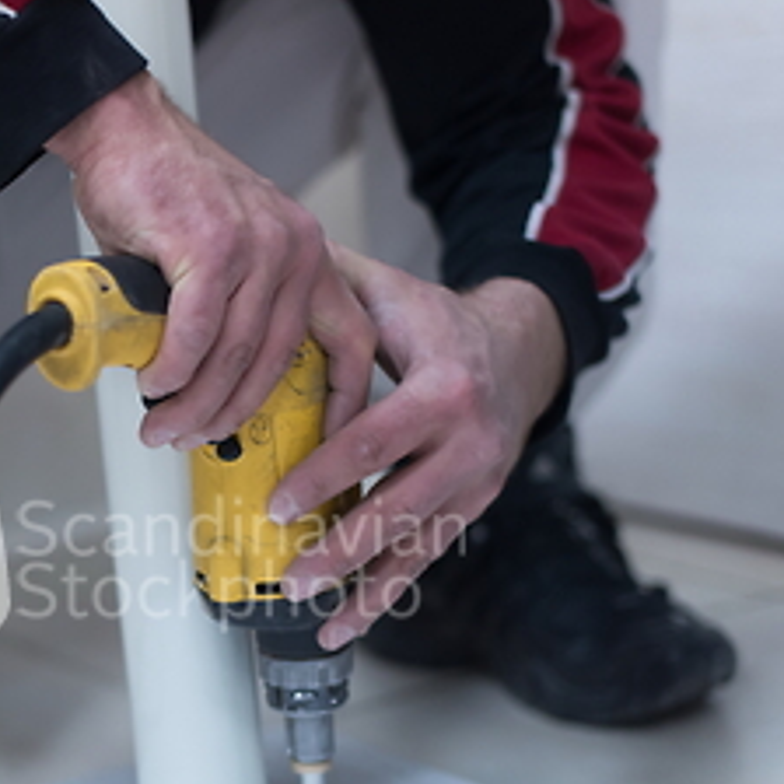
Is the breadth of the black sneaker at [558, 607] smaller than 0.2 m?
yes
